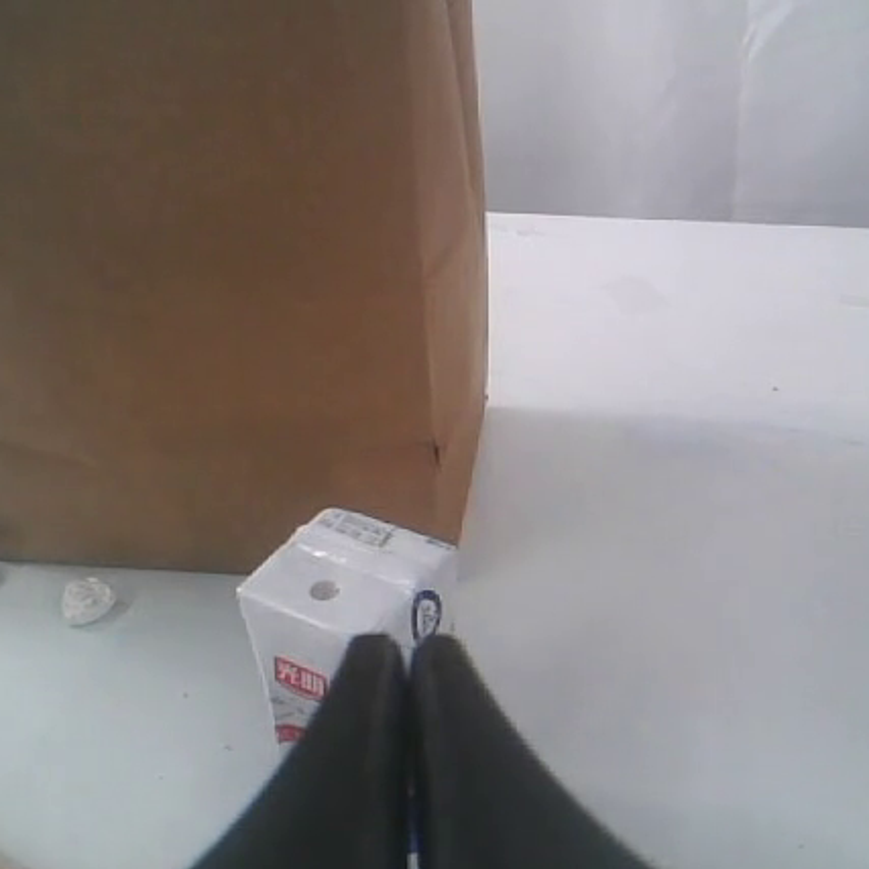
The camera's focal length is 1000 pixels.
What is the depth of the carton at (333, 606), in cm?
28.4
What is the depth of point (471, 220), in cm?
34.4
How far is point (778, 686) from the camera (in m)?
0.351
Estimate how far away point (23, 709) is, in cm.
37.5
